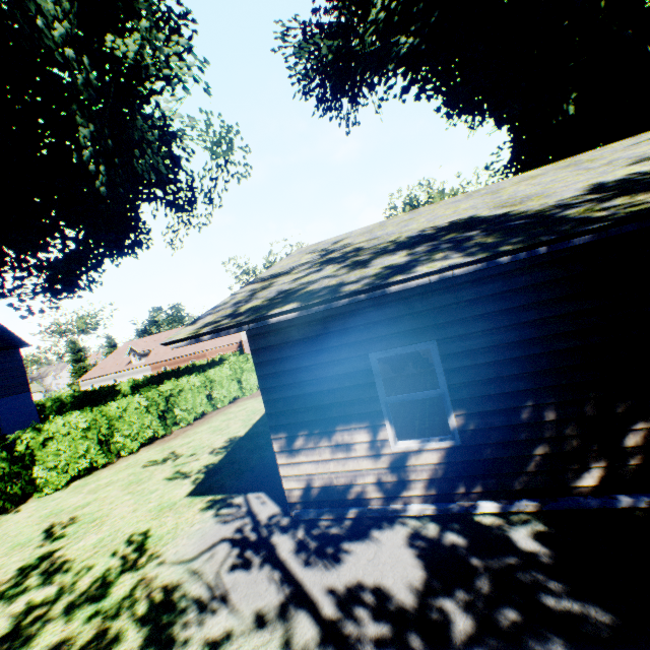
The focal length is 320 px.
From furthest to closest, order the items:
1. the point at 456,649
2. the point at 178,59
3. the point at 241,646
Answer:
the point at 178,59
the point at 241,646
the point at 456,649

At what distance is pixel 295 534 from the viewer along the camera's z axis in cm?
542

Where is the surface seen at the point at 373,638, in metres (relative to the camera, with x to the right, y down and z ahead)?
(0.50, 3.27, 3.40)

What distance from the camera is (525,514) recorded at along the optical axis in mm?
4609

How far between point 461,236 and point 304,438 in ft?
13.4

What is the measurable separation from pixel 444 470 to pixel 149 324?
67.7 metres

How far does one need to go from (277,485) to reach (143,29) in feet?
41.8

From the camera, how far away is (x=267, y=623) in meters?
3.88

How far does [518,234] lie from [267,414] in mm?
4685

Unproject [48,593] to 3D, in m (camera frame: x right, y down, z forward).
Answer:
(-4.66, 4.52, 5.47)

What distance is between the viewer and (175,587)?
4.87 metres

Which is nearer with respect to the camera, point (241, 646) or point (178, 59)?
point (241, 646)

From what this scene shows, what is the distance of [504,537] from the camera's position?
14.1 ft

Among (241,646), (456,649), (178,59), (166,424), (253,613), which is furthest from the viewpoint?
(166,424)

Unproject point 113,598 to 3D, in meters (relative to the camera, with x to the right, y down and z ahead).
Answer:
(-3.23, 4.17, 4.96)

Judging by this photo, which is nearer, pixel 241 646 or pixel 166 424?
pixel 241 646

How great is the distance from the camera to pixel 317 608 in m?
3.91

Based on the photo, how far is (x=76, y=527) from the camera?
25.2ft

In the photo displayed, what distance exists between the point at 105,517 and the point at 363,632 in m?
7.34

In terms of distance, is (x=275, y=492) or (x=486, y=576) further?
(x=275, y=492)

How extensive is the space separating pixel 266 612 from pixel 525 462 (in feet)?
13.0

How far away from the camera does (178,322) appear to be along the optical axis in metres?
62.2

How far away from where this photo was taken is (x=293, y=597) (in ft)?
13.6
